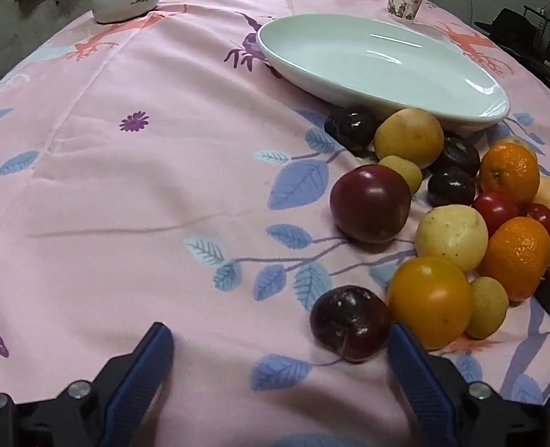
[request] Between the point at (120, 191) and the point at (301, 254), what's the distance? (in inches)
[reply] 4.6 in
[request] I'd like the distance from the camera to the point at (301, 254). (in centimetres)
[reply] 15.5 cm
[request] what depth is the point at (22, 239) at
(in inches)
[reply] 6.0 in
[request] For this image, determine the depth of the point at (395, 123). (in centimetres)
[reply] 17.5 cm
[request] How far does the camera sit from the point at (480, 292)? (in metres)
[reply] 0.121 m
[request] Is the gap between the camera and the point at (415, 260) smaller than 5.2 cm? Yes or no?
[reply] no
